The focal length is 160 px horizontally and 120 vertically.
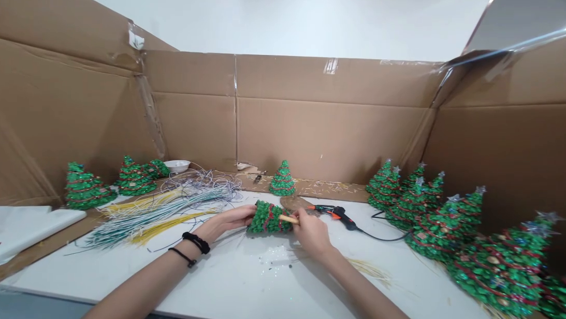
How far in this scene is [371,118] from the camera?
25.47 inches

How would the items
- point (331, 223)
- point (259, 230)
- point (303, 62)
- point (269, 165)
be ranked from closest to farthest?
point (259, 230)
point (331, 223)
point (303, 62)
point (269, 165)

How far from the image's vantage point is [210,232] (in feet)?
1.116

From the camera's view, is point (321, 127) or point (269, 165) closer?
point (321, 127)

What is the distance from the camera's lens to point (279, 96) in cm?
63.0

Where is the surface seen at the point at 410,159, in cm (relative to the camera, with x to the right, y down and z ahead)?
(54.3, -0.1, 71.9)

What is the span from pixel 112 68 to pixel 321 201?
34.37 inches

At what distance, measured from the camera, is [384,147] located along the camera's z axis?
70.0 cm

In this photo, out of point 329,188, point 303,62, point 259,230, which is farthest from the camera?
point 329,188

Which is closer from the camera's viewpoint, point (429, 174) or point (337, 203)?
point (337, 203)

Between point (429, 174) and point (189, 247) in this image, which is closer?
point (189, 247)

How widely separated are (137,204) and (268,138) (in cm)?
52.6

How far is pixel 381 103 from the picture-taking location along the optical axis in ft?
2.024

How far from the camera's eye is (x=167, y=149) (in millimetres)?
775

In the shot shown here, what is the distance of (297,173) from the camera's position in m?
0.780

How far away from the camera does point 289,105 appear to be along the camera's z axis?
0.647 meters

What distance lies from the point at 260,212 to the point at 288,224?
0.089 meters

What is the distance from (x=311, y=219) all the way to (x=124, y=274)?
15.07 inches

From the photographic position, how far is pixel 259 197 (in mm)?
600

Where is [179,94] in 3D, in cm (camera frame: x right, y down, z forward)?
(-40.4, -33.5, 63.1)

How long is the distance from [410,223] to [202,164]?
2.790 ft

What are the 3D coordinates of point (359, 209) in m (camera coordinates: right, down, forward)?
(0.265, 0.231, 0.577)

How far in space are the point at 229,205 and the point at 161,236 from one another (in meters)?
0.187
